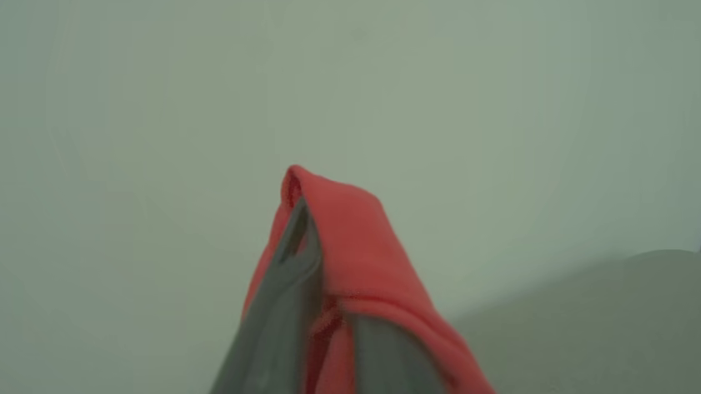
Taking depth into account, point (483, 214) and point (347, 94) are 24.8 cm apart.
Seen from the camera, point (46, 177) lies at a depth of 30.0 cm.
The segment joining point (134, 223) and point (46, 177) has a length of 7.2 cm.
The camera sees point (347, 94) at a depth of 38.8 cm.
